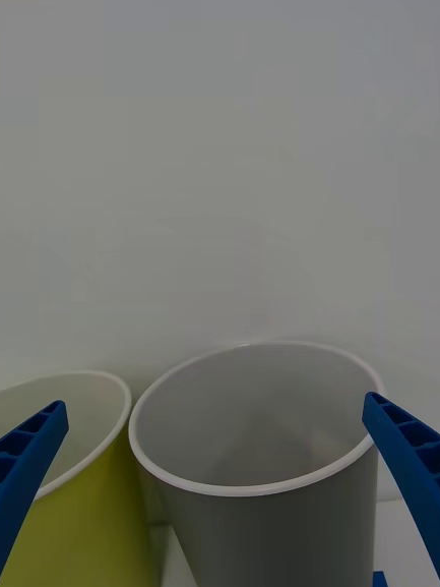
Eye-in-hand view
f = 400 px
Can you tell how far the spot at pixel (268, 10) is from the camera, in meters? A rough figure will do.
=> 0.34 meters
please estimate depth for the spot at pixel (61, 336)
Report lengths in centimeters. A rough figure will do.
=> 43 centimeters
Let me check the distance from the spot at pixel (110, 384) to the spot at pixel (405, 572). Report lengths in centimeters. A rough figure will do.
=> 35 centimeters
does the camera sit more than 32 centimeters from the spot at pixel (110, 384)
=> yes
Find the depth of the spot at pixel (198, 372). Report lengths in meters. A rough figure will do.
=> 0.41 meters
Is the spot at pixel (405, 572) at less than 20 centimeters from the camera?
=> no
